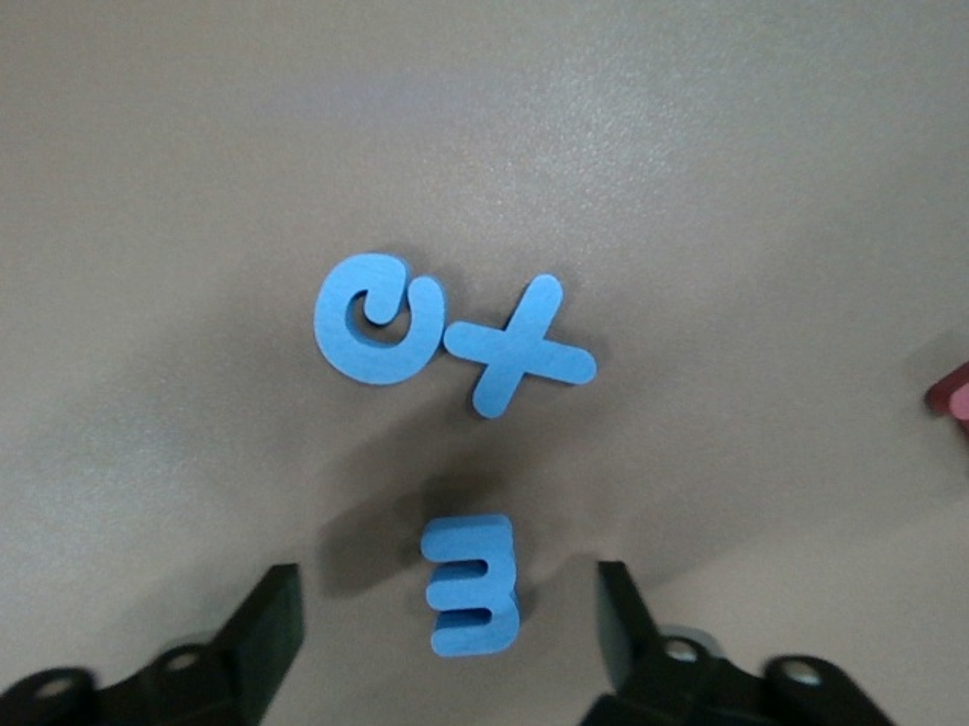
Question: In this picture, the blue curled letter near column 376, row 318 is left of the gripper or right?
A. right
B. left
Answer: B. left

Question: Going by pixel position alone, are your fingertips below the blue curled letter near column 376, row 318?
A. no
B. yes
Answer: B. yes

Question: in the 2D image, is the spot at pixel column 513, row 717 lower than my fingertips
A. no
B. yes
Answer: B. yes

